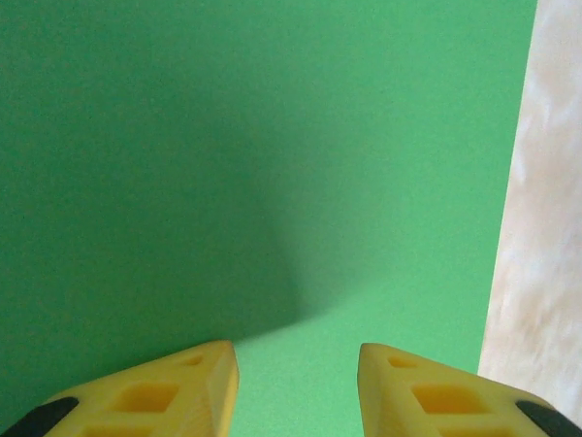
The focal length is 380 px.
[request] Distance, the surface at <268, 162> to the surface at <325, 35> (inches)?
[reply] 1.3 in or so.
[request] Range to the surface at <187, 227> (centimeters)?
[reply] Close to 8.1 cm.
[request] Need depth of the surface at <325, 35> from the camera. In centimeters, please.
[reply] That's 8.9 cm.
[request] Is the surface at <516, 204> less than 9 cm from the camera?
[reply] nope
